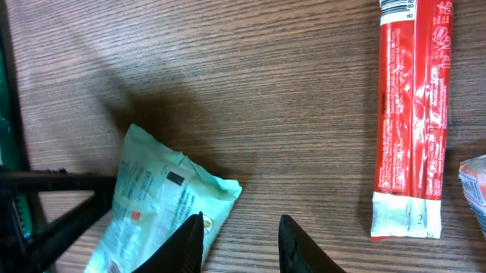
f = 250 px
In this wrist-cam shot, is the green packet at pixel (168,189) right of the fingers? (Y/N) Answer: N
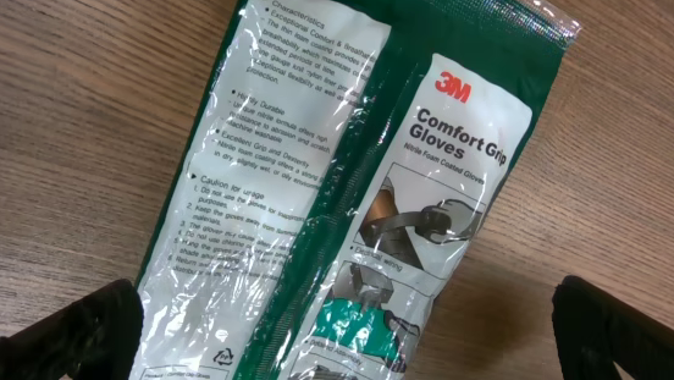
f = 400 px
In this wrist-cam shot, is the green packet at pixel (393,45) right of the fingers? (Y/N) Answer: Y
